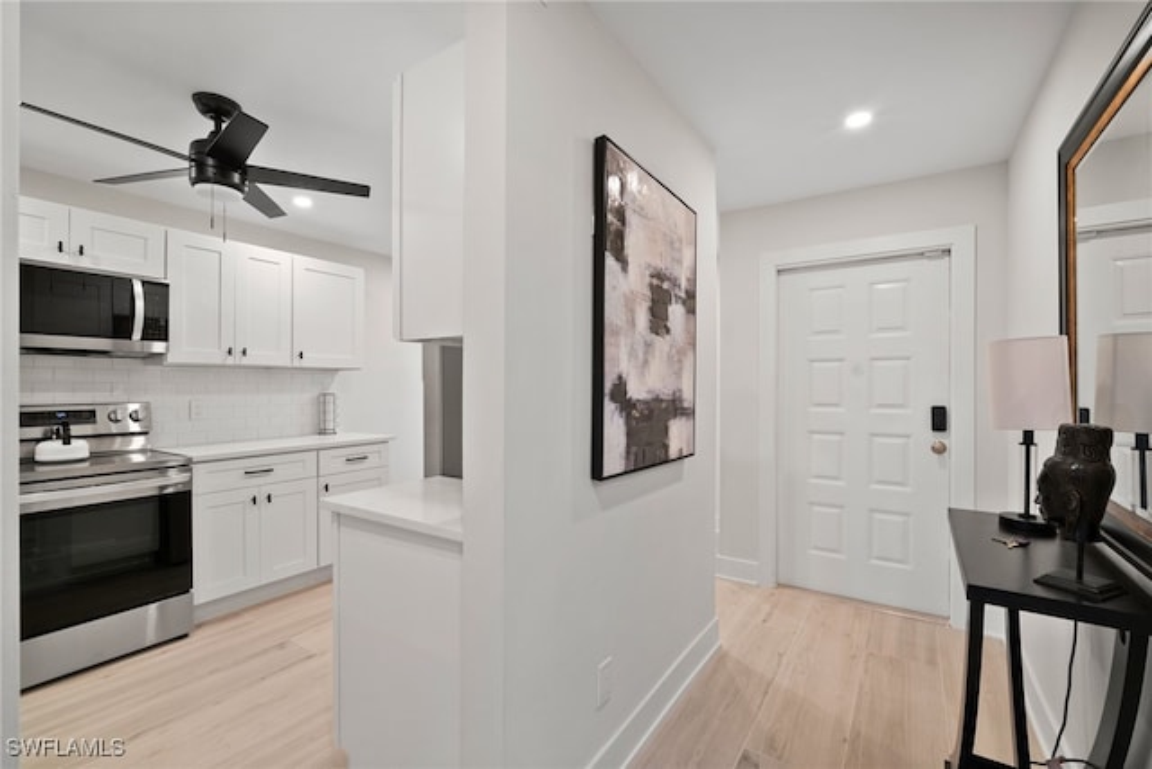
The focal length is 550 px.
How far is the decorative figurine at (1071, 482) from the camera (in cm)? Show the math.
Edge pixels: (1101, 425), (1064, 539)
Actual span ≈ 26.0 cm
Span in the image = sqrt((1101 - 1064)^2 + (539 - 425)^2) = 120 px
Depth = focal length * actual span / span in the image = 550 * 26.0 / 120 = 119.2 cm
